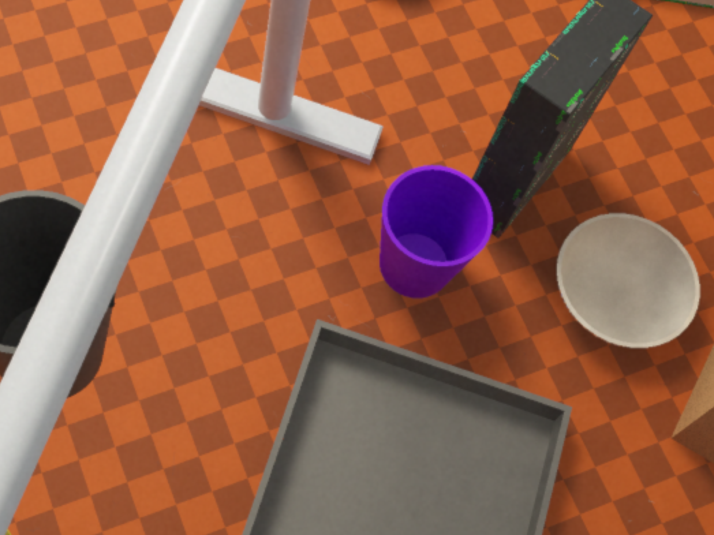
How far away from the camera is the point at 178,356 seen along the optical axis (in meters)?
0.830

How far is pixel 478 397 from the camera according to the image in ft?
2.773

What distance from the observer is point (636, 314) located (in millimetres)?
885

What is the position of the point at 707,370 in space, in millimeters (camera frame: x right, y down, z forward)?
(238, 70, 862)

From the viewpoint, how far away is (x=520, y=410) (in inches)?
33.30

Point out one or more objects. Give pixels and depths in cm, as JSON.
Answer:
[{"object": "tray", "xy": [399, 494], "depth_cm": 81.1}, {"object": "bowl", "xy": [627, 280], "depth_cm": 89.5}, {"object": "box", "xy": [557, 101], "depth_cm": 74.0}]

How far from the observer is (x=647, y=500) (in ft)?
2.745

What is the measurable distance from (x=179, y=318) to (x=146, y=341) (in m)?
0.028

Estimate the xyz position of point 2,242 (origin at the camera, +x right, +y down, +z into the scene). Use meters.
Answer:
(-0.169, -0.012, 0.583)

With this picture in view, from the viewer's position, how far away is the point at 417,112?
0.931m

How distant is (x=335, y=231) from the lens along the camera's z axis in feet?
2.896

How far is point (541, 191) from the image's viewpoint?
36.18 inches
